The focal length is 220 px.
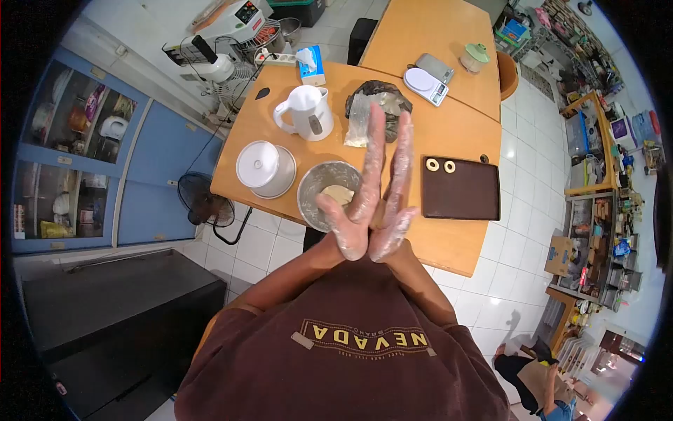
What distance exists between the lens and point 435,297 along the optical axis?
35.0 cm

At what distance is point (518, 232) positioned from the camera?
141.1cm

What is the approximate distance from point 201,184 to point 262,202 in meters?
0.746

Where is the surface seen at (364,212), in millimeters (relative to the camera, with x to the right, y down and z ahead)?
(25, -6, 231)

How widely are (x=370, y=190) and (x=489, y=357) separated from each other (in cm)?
230.2

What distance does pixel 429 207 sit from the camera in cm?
75.9

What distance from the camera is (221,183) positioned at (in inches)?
32.16

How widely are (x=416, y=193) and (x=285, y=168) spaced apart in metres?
0.486

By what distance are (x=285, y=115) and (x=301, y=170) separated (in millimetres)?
241

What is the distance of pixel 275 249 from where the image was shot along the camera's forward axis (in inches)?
58.97

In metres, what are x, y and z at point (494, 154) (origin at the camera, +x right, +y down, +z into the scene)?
(0.690, -0.286, 0.757)

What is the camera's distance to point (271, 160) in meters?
0.671

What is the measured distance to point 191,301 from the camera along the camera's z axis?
5.482ft

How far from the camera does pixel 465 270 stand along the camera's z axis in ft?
2.478

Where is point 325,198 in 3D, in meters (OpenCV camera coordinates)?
(-0.013, -0.017, 0.184)

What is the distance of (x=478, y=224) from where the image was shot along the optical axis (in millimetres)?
735

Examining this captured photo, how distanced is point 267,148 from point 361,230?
0.557 metres

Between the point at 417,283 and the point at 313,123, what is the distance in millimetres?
574
